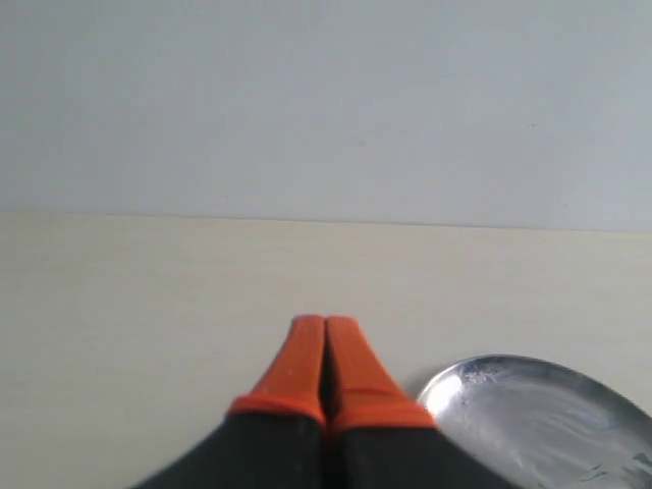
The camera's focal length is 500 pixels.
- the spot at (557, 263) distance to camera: 68.2 centimeters
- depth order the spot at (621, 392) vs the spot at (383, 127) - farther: the spot at (383, 127)
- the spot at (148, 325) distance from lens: 50.4 centimeters
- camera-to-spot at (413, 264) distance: 64.3 centimeters
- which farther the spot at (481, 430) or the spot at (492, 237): the spot at (492, 237)
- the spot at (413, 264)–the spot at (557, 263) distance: 20.5 centimeters
